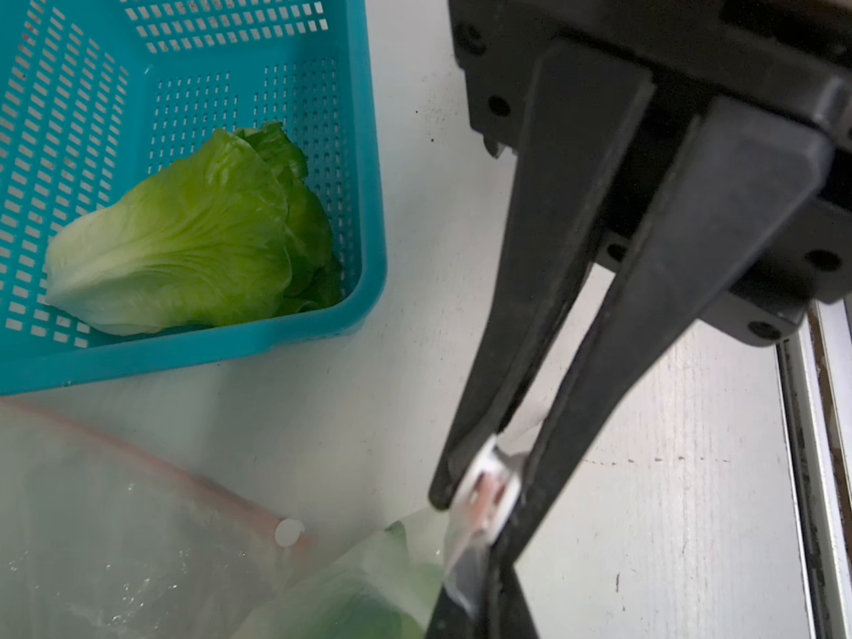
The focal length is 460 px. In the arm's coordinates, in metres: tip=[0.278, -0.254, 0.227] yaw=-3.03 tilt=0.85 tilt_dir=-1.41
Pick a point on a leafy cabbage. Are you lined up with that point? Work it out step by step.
Leafy cabbage: at (209, 248)
Spot straight below the gripper: (501, 526)
Error right in the image ≈ -0.171 m
Error up in the image ≈ 0.146 m
Image right, in the arm's axes = (cos(yaw), sin(yaw)) = (cos(-3.03), sin(-3.03)) = (-0.994, -0.111)
Image up, in the arm's axes = (-sin(yaw), cos(yaw)) = (0.111, -0.994)
Move = error right × image right + error up × image up = -0.171 × (-0.994, -0.111) + 0.146 × (0.111, -0.994) = (0.186, -0.126) m
Goal = tip + move = (0.278, -0.254) + (0.186, -0.126) = (0.464, -0.380) m
Length of the move = √(0.186² + (-0.126)²) = 0.225 m
Lined up (within 0.02 m)? 0.225 ≥ 0.02, so no
